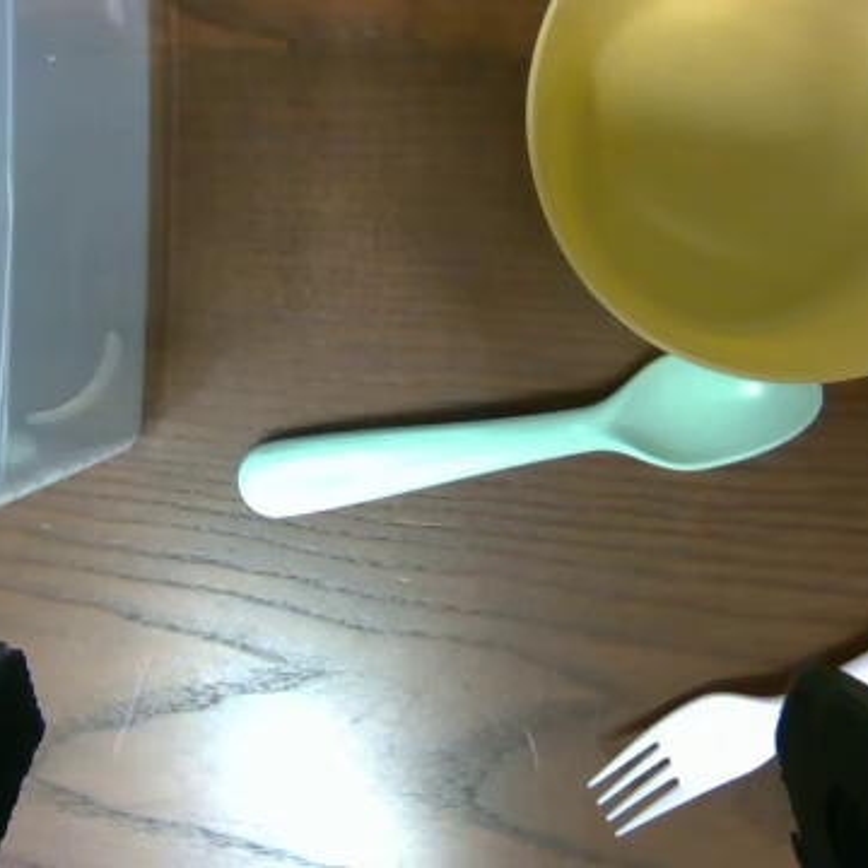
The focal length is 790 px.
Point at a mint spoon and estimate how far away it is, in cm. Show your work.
Location: (522, 447)
Edges: (242, 464), (822, 398)
Size in pixels = √((822 - 242)² + (464 - 398)²) = 584 px
Actual size ≈ 16.0 cm
Distance = focal length × actual size / size in pixels = 790 × 16.0 / 584 = 21.6 cm
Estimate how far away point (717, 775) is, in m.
0.22
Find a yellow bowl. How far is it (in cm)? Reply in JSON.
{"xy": [813, 167], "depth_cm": 20.9}
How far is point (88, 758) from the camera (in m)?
0.25
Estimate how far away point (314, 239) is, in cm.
22.5
